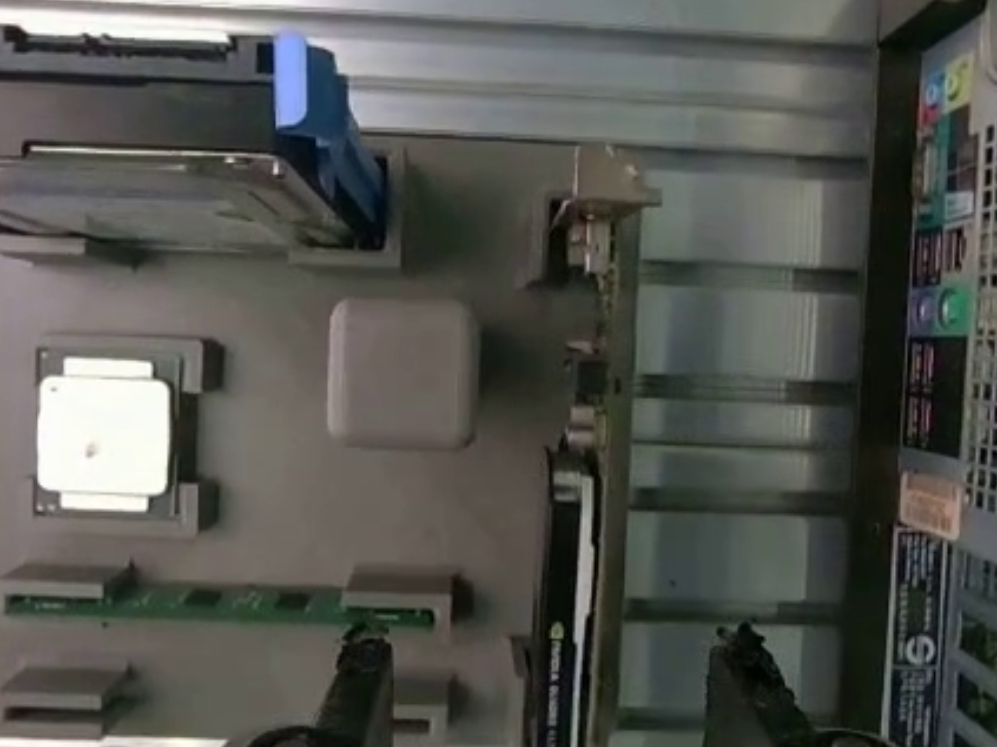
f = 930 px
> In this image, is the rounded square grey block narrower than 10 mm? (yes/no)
No.
